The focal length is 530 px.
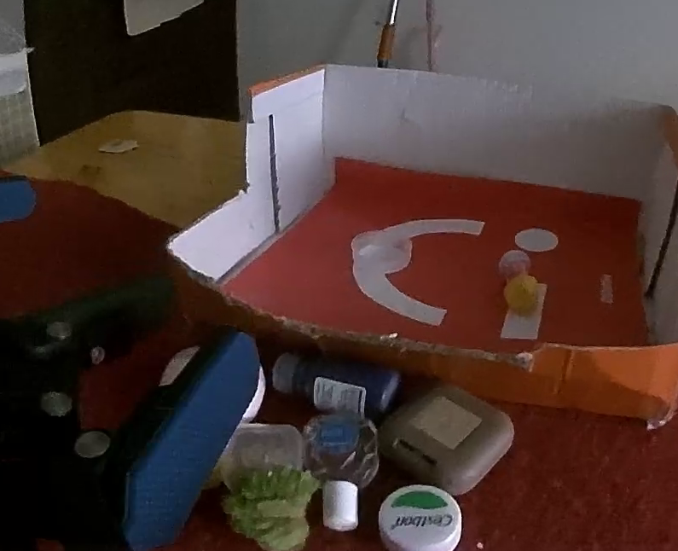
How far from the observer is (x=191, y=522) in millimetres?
202

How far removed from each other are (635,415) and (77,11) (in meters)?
1.381

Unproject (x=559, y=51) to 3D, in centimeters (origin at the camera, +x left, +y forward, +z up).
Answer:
(-55.7, 118.4, 57.7)

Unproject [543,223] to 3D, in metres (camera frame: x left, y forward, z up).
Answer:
(-0.158, 0.385, 0.039)

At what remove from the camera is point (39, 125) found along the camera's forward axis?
1.088 metres

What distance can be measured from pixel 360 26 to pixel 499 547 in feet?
4.925

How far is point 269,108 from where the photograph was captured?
34.9 centimetres

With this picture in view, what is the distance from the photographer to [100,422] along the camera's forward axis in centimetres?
24.6

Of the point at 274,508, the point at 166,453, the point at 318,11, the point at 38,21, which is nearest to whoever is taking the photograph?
the point at 166,453

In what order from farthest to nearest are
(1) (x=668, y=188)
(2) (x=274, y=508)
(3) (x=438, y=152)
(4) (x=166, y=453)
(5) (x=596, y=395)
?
1. (3) (x=438, y=152)
2. (1) (x=668, y=188)
3. (5) (x=596, y=395)
4. (2) (x=274, y=508)
5. (4) (x=166, y=453)

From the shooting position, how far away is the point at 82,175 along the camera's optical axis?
0.524 meters

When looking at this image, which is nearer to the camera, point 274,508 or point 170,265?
point 274,508

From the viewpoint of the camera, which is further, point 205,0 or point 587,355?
point 205,0

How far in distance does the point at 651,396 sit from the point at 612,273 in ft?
0.462

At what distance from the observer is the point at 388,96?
0.403 m

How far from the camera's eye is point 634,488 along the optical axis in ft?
0.630

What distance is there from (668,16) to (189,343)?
4.281ft

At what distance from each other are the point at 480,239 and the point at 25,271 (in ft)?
1.168

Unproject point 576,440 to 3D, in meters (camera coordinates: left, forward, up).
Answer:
(-0.106, 0.221, -0.082)

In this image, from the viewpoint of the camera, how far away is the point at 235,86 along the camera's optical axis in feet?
5.808

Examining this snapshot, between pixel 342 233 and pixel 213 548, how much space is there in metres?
0.253

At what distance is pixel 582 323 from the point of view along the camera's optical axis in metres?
0.283

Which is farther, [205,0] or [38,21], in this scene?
[205,0]
